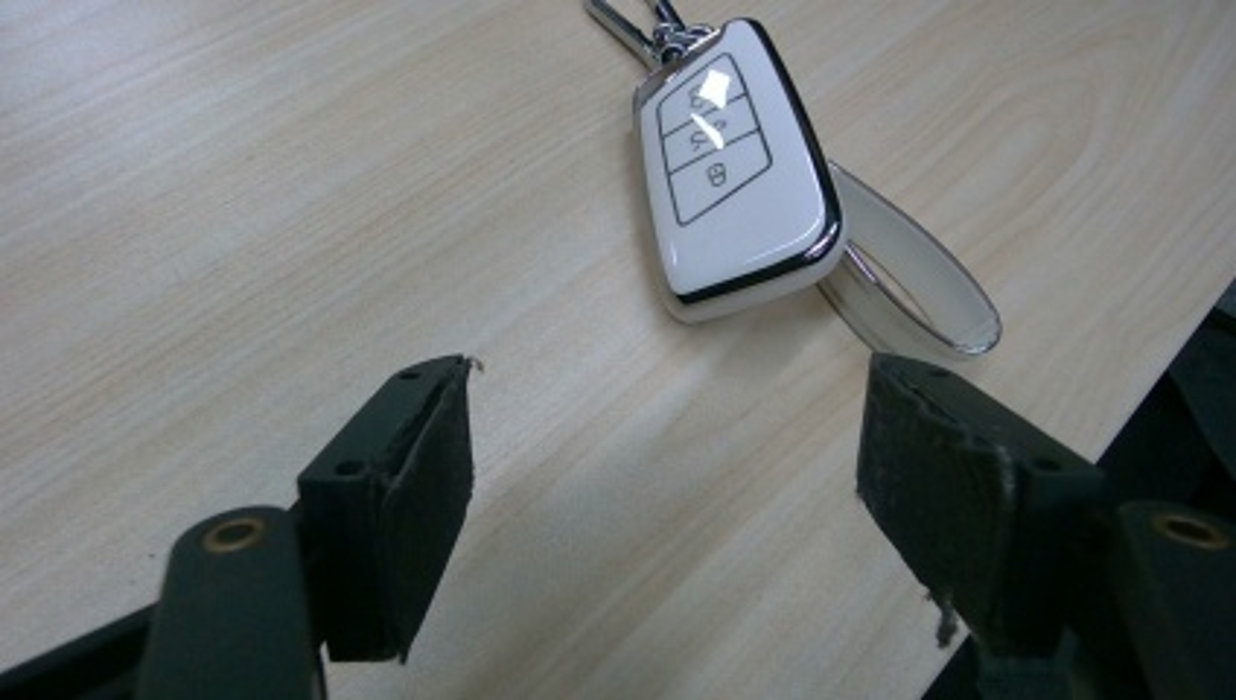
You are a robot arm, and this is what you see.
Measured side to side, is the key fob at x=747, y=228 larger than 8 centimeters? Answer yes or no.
no
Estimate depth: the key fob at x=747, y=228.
The depth is 13 centimeters.
